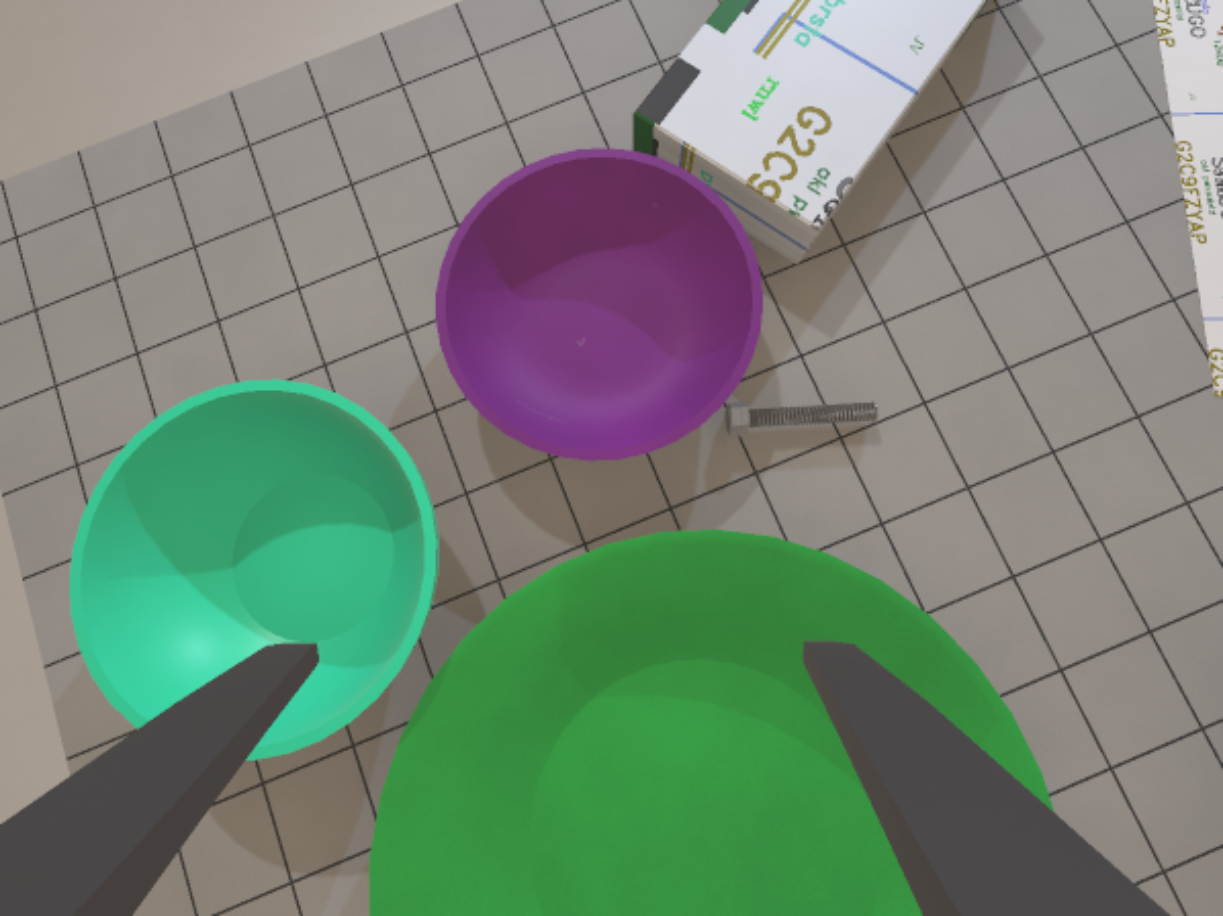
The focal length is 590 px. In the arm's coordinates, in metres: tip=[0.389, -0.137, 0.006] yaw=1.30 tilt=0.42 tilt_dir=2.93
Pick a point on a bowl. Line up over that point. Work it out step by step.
Bowl: pixel (600, 303)
Spot straight below the gripper: (586, 606)
Gap right in the image ≈ 0.004 m
Gap up in the image ≈ 0.094 m
Image right, in the arm's axes = (cos(yaw), sin(yaw)) = (cos(1.30), sin(1.30)) = (0.267, 0.964)
Image up, in the arm's axes = (-sin(yaw), cos(yaw)) = (-0.964, 0.267)
Move = gap right · image right + gap up · image up = 0.004 · (0.267, 0.964) + 0.094 · (-0.964, 0.267) = (-0.090, 0.029) m
Target = tip + move = (0.389, -0.137) + (-0.090, 0.029) = (0.299, -0.108) m
Length of the move = √((-0.090)² + 0.029²) = 0.095 m
Already lined up (within 0.02 m)? 0.095 ≥ 0.02, so no
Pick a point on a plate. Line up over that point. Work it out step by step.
Plate: pixel (663, 788)
Spot straight below the gripper: (586, 606)
Gap right in the image ≈ 0.022 m
Gap up in the image ≈ -0.052 m
Image right, in the arm's axes = (cos(yaw), sin(yaw)) = (cos(1.30), sin(1.30)) = (0.267, 0.964)
Image up, in the arm's axes = (-sin(yaw), cos(yaw)) = (-0.964, 0.267)
Move = gap right · image right + gap up · image up = 0.022 · (0.267, 0.964) + (-0.052) · (-0.964, 0.267) = (0.056, 0.007) m
Target = tip + move = (0.389, -0.137) + (0.056, 0.007) = (0.445, -0.130) m
Length of the move = √(0.056² + 0.007²) = 0.056 m
Already lined up (within 0.02 m)? 0.056 ≥ 0.02, so no
